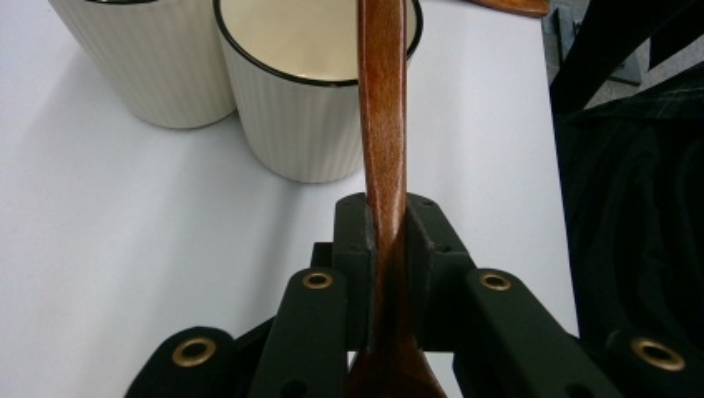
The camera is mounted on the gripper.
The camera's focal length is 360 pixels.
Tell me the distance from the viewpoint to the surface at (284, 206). 21.7 cm
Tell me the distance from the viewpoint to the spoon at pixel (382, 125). 9.4 cm
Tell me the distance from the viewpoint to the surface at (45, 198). 20.0 cm
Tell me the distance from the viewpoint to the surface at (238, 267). 20.0 cm
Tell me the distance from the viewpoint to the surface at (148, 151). 21.8 cm
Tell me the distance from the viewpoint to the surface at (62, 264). 18.8 cm
